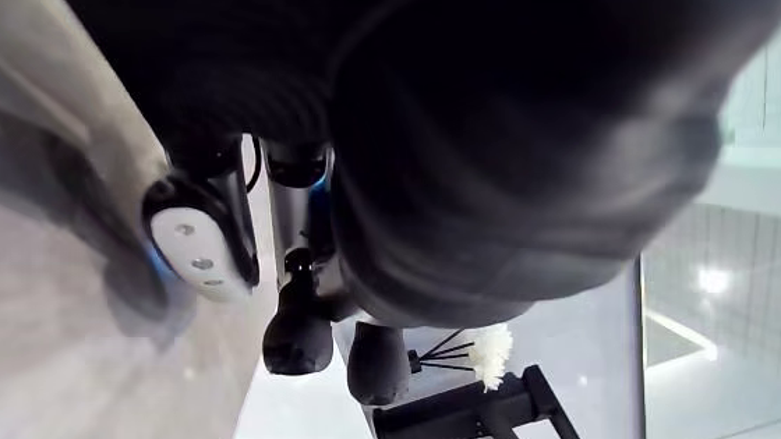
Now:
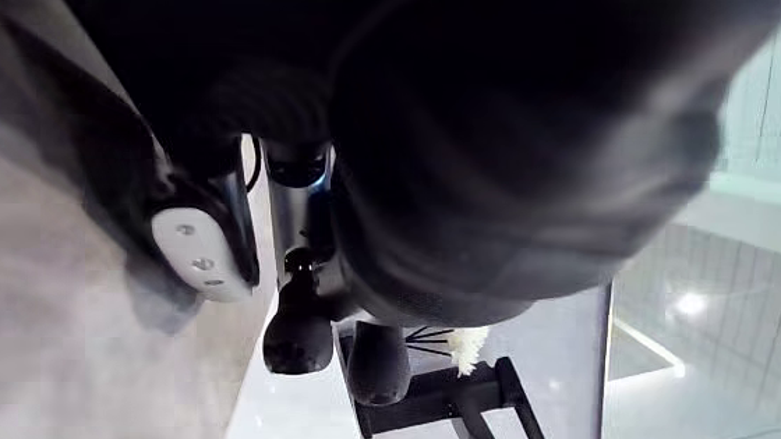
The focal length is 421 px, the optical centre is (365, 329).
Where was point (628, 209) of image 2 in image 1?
on the gripper
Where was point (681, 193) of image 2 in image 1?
on the gripper
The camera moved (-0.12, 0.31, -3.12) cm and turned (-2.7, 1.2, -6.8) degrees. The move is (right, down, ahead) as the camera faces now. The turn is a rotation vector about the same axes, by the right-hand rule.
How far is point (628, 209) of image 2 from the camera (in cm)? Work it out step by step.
In image 1: it moves with the camera, so can't triangulate
Depth by eye: about 5.4 cm
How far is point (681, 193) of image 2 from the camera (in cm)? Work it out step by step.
In image 1: it moves with the camera, so can't triangulate
Depth by eye: about 5.1 cm
